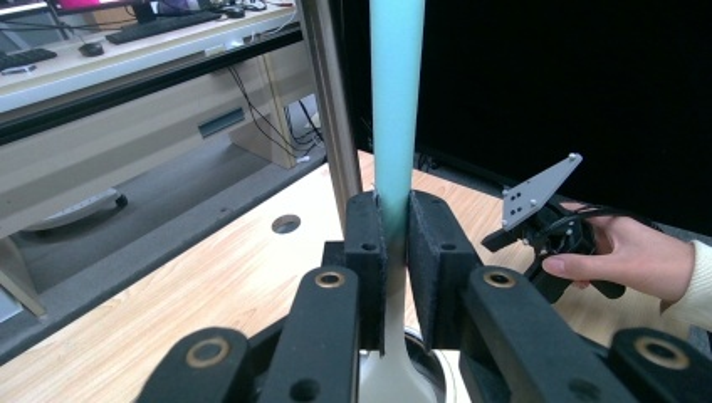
For this image, determine the depth of the teal handle at (397, 101). Answer in centimeters. Roughly is fine. Leave out the unit.
8

For this image, determine the depth of the pole at (331, 108). Answer in centimeters. Roughly is fine. Leave out the unit.
19

For this image, determine the depth of point (73, 150). Answer in centimeters. Roughly is fine. Leave out the unit.
124

For this image, determine the depth of point (165, 321). Answer in centimeters. Roughly is fine. Leave out the unit.
48

For this image, determine the depth of point (385, 170). Answer in centimeters. Roughly is fine. Leave out the unit.
10

For this image, determine the depth of point (449, 303). Answer in centimeters. Roughly is fine. Leave out the unit.
8

